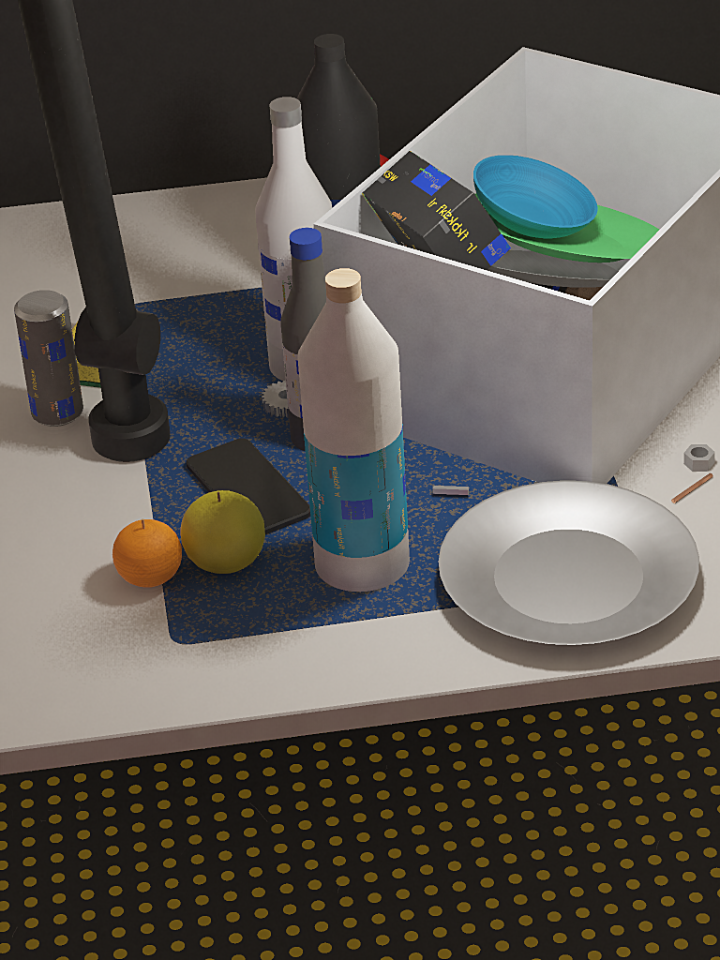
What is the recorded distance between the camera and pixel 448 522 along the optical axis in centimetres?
235.5

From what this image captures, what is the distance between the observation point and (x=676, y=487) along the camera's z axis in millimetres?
2379

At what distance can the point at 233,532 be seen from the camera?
7.436 ft

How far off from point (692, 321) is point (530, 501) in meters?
0.26

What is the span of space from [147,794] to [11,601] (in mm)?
791

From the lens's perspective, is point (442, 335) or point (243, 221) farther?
point (243, 221)

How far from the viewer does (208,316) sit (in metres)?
2.66

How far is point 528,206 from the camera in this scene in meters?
2.50

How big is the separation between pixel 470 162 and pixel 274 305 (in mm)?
271

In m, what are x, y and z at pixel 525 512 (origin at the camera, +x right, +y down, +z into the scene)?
(0.155, 0.030, 2.340)

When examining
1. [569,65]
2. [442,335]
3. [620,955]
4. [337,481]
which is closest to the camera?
[337,481]

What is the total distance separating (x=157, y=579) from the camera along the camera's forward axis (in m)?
2.28

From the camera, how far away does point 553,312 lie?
2267 millimetres

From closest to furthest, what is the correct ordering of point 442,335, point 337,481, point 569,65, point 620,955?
point 337,481, point 442,335, point 569,65, point 620,955

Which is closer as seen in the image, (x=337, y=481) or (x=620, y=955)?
(x=337, y=481)

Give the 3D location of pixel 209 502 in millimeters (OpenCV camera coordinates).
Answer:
(-137, 20, 2283)

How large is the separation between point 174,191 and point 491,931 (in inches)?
36.09

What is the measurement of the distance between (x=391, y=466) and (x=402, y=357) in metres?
0.22

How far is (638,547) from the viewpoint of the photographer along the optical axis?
2.30 meters

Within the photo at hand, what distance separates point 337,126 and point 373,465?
0.45 meters

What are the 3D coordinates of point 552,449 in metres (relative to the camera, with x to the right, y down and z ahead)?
(0.182, -0.029, 2.362)

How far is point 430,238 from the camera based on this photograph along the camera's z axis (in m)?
2.32
